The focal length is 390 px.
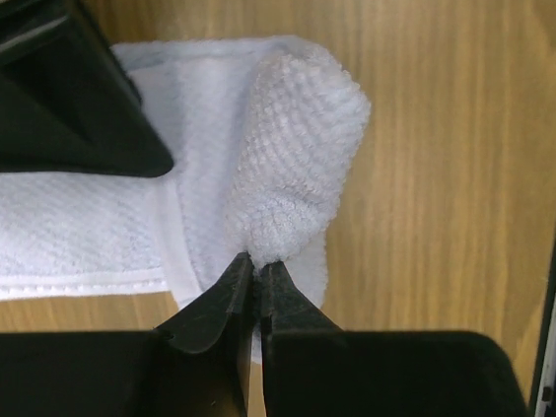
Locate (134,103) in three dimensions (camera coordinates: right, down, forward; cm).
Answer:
(-4.9, -3.6, 13.3)

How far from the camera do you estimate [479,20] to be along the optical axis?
18.3 centimetres

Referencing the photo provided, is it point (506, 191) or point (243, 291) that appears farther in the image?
point (506, 191)

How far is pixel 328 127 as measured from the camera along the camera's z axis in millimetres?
152

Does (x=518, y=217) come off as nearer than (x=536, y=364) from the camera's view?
Yes

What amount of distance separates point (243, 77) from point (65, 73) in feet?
0.271

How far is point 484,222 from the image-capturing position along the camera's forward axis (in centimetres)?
20.8

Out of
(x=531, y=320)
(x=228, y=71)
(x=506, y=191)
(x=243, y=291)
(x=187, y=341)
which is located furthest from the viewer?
(x=531, y=320)

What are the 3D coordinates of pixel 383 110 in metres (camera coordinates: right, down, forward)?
(0.052, -0.048, 0.192)

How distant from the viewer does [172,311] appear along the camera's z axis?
0.213 meters

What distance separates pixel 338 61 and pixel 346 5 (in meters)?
0.025

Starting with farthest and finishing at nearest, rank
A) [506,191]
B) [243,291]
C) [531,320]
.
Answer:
1. [531,320]
2. [506,191]
3. [243,291]

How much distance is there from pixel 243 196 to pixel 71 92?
2.72 inches

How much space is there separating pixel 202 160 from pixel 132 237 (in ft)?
0.182

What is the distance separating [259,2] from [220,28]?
2.1 centimetres

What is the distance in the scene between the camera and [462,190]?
20.3cm

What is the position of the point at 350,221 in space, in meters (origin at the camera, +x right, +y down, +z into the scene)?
(0.038, 0.007, 0.205)

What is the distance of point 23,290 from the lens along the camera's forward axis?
201mm

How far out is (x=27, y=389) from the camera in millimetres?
30

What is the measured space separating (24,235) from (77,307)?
48mm

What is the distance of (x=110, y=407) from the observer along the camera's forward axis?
3.0cm

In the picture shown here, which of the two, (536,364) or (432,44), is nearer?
(432,44)

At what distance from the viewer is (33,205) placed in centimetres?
18.8
